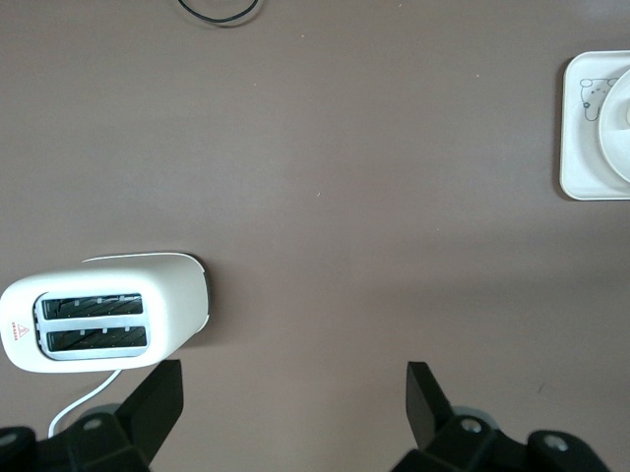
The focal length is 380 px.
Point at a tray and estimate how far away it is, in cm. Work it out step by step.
Pixel: (580, 138)
Opposite edges: (595, 51), (595, 200)
Apparent size = 200 - 51 = 149 px
True size: about 22.4 cm
Distance from the camera = focal length * true size / apparent size = 380 * 22.4 / 149 = 57.1 cm
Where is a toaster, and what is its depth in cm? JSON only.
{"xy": [103, 325], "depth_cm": 48.4}
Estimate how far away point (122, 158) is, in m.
0.609
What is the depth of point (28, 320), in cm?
47.1
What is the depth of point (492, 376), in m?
0.619
